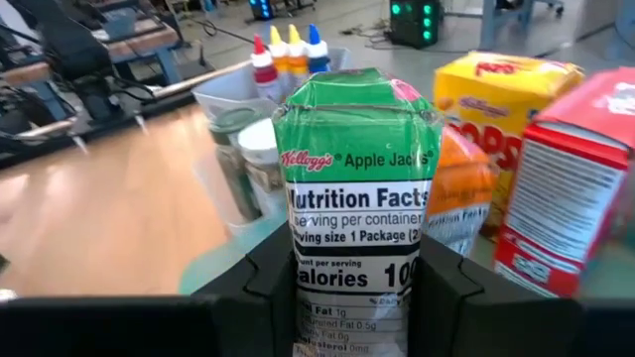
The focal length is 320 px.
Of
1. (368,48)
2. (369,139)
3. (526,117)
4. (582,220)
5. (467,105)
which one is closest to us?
(369,139)

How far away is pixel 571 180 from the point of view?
138 millimetres

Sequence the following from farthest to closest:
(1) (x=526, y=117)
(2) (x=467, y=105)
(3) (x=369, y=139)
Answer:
(2) (x=467, y=105) → (1) (x=526, y=117) → (3) (x=369, y=139)

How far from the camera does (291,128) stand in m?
0.071

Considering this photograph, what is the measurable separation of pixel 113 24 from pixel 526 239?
2287 millimetres

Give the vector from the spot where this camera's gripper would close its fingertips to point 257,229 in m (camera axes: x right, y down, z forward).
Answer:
(-0.050, 0.017, 0.107)

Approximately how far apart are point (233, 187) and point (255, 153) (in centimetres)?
7.8

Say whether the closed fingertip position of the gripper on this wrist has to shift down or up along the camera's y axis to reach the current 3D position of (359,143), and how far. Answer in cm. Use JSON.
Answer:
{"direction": "up", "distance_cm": 2.6}

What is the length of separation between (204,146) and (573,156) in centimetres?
43.8

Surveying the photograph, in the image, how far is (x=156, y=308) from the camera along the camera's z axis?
0.110 feet

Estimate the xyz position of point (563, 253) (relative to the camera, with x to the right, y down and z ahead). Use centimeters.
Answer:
(12.2, 3.8, 15.7)

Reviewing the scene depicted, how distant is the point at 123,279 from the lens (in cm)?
28.6

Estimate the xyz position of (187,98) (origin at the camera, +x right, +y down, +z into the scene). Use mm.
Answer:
(-254, -153, 632)

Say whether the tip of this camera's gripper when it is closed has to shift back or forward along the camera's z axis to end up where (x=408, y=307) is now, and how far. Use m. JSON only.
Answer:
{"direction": "back", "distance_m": 0.030}

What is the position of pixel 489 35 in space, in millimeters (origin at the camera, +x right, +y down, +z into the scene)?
(1658, -1346, 3046)

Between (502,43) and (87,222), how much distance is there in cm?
364.1

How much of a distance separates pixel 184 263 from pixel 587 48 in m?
3.463

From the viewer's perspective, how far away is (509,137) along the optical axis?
0.629 ft

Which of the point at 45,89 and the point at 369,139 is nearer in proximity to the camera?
the point at 369,139

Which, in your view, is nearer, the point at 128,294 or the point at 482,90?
the point at 482,90

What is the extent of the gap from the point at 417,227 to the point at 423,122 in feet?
0.077

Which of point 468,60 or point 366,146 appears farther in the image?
point 468,60

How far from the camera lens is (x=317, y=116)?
0.233 ft

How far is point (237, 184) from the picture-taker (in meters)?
0.268

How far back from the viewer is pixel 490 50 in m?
2.963

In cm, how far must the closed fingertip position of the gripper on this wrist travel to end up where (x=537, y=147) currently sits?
10.0

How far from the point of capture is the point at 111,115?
592 mm
